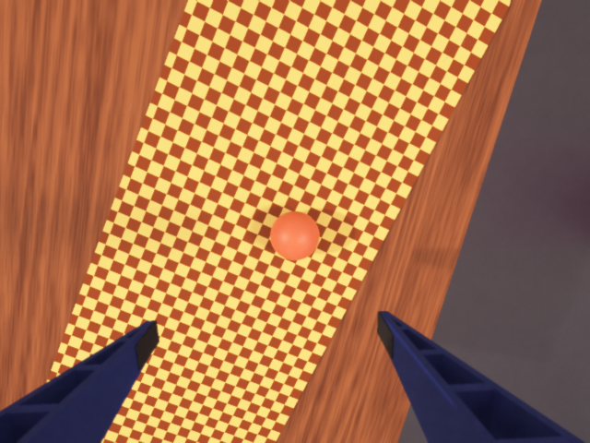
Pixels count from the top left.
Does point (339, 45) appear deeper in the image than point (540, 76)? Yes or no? no
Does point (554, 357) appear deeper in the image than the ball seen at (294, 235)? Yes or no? yes
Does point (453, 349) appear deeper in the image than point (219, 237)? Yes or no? yes
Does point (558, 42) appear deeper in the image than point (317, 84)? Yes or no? yes
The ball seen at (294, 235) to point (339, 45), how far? 16.5cm
